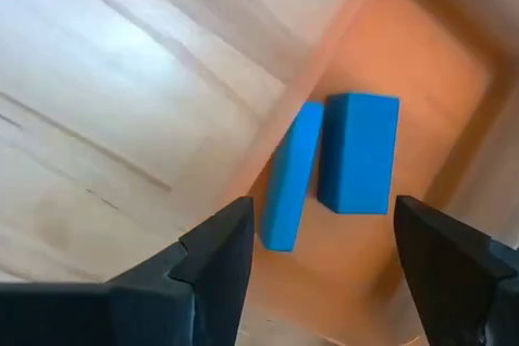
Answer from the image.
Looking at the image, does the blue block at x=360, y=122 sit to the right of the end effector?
Yes.
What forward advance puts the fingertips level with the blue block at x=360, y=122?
Approx. 71 mm.
